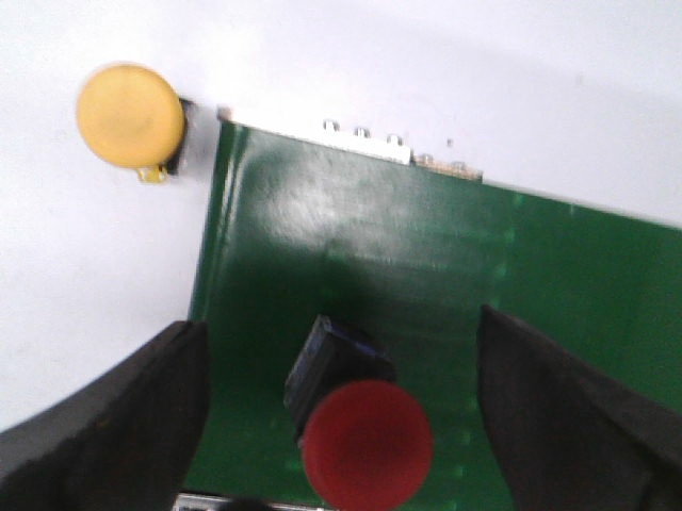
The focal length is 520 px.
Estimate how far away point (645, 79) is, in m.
0.31
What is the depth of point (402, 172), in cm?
22.2
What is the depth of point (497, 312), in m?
0.12
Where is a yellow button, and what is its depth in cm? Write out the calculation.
Location: (131, 117)
Edges: (77, 116), (182, 116)
Apparent size = 182 - 77 = 105 px
Real size ≈ 3.8 cm
Depth = focal length × real size / apparent size = 520 × 3.8 / 105 = 18.8 cm
